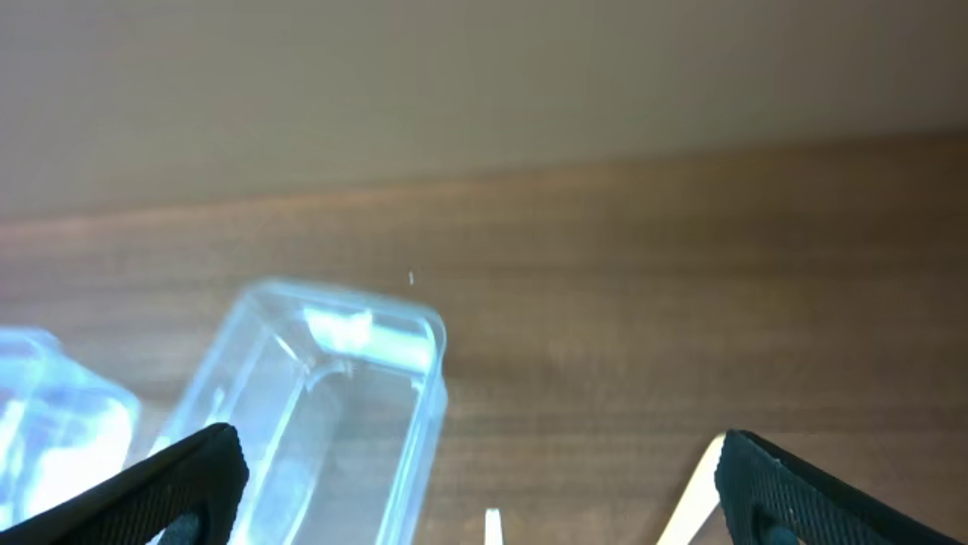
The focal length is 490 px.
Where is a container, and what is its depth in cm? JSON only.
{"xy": [318, 377], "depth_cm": 36.6}
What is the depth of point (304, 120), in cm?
39.0
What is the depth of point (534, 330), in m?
0.375
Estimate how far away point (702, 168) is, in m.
0.446
